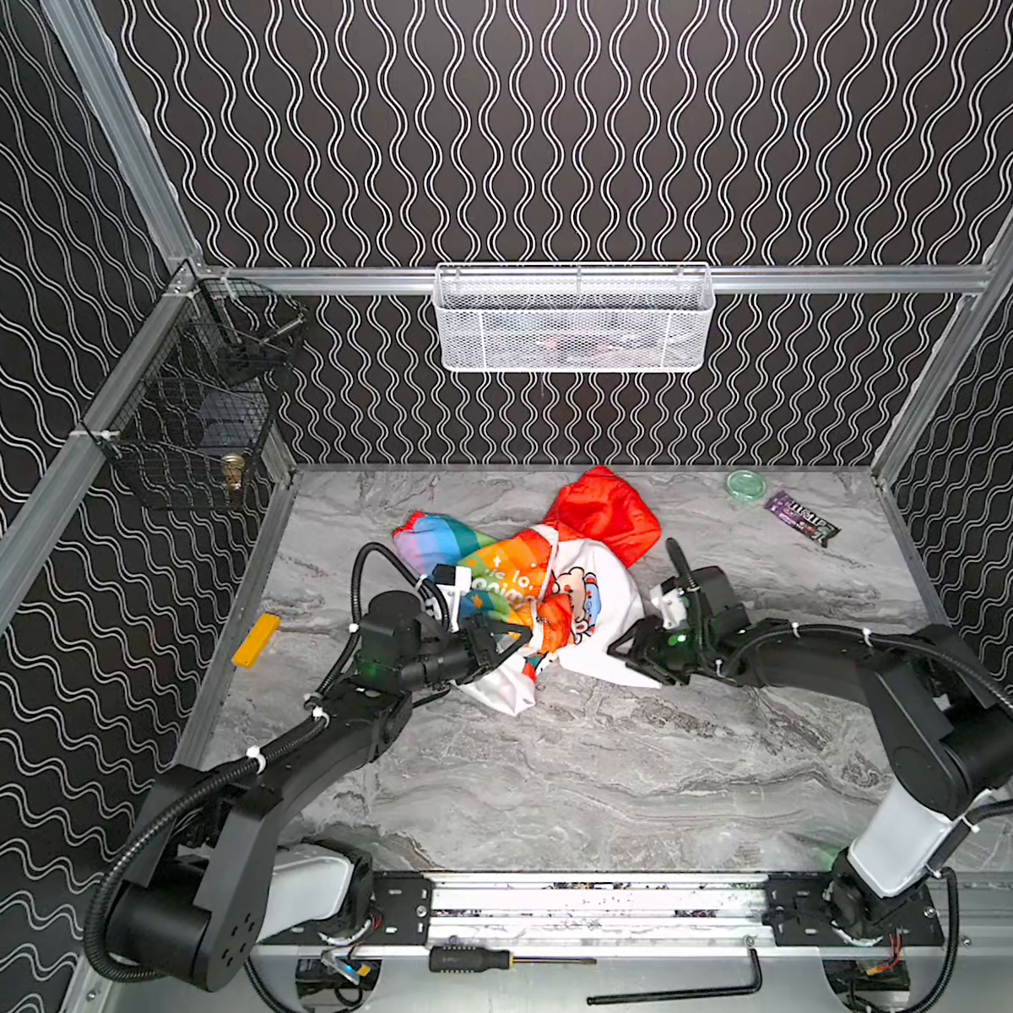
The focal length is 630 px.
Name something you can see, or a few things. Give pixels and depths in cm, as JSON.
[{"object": "brass fitting in basket", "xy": [232, 465], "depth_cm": 81.9}, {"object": "green round lid", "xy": [744, 484], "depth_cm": 118.7}, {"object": "purple snack wrapper", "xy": [782, 506], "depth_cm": 114.8}, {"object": "yellow block", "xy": [260, 636], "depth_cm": 98.7}]
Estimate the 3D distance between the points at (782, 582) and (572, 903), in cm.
59.7
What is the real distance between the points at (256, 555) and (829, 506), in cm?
106.1
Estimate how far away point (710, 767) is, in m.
0.87
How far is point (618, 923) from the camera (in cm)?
75.5
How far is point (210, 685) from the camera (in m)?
1.00
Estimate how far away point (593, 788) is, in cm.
84.8
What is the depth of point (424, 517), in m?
1.12
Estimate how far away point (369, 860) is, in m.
0.69
